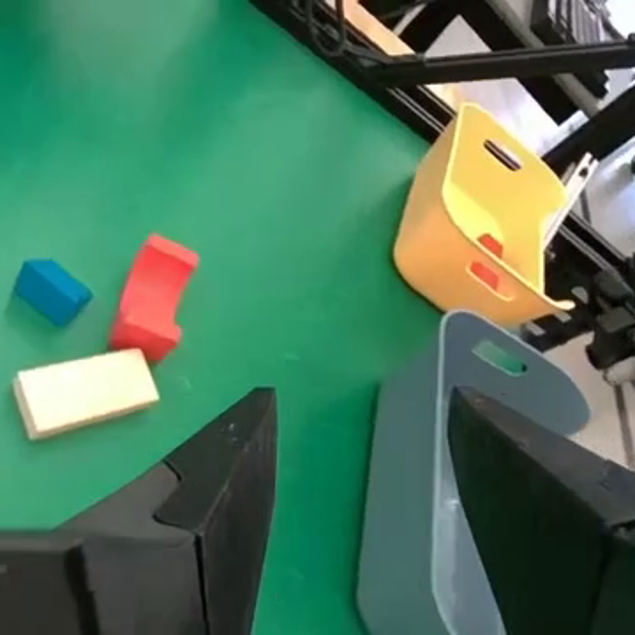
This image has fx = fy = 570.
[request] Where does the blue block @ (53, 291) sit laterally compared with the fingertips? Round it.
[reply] Left: 13cm
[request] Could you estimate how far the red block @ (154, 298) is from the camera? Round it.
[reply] Roughly 31cm
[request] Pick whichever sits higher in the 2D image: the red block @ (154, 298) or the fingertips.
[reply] The red block @ (154, 298)
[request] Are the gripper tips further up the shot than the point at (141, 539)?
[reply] Yes
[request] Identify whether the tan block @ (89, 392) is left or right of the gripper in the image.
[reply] Left
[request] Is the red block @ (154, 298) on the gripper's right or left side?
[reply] Left
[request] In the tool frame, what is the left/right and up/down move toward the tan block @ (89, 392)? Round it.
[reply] Left: 11cm; down: 7cm
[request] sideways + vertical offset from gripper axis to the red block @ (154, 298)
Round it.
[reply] Left: 9cm; down: 4cm
